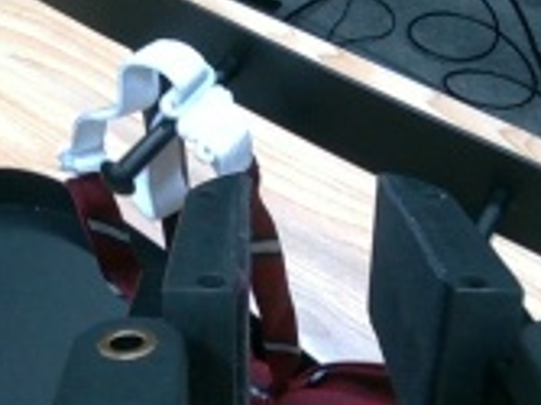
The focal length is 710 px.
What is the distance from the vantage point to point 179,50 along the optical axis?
0.499ft

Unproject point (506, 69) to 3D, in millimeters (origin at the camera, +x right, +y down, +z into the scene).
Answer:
(478, -269, 1439)

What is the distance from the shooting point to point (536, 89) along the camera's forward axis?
140.7cm

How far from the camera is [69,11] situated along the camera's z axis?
7.39 inches

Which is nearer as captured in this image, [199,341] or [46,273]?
[199,341]

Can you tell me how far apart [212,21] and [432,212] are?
0.087 m

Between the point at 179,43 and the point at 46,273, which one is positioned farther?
the point at 46,273

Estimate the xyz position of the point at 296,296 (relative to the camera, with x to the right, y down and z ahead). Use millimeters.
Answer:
(12, 45, 338)

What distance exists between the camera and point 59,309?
0.327 m

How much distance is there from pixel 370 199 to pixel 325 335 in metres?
0.086

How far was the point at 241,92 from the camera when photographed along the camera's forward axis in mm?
169

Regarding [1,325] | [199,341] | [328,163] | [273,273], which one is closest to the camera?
[199,341]

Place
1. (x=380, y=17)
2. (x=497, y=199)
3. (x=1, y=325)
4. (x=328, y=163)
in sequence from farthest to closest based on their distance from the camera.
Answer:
(x=380, y=17) → (x=328, y=163) → (x=1, y=325) → (x=497, y=199)

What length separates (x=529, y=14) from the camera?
5.119 feet

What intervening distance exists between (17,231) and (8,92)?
11.2cm

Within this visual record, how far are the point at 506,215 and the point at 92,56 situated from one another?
356mm

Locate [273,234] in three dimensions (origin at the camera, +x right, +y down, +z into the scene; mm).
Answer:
(1, 9, 187)

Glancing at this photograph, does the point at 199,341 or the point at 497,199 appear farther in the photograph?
the point at 497,199

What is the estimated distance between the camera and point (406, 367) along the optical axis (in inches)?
3.45

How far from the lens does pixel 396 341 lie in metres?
0.092

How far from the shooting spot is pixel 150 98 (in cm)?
15.8

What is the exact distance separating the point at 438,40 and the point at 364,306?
1260 mm

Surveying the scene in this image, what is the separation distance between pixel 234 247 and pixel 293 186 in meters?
0.299
